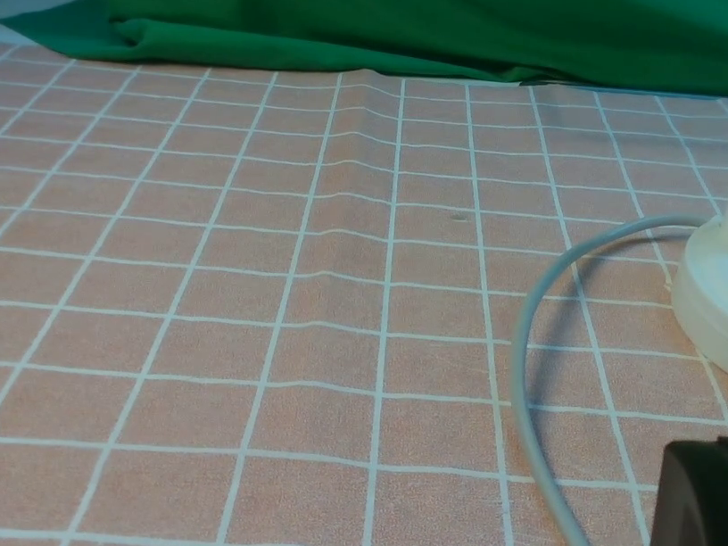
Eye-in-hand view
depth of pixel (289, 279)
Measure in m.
It's about 0.398 m away.
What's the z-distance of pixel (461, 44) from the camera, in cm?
Roughly 63.1 cm from the viewpoint.
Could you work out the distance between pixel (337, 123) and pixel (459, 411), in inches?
Roughly 11.0 in in a straight line.
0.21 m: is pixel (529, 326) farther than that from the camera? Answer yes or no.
Yes
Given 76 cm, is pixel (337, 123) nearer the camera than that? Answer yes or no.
Yes
